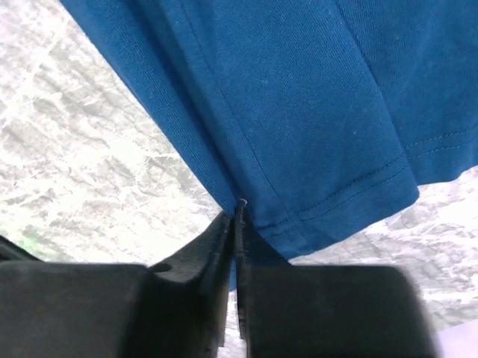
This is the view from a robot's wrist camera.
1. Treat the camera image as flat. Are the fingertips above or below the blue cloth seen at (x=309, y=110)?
below
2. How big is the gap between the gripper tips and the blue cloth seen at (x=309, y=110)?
around 62mm
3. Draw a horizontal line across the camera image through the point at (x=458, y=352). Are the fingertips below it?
no
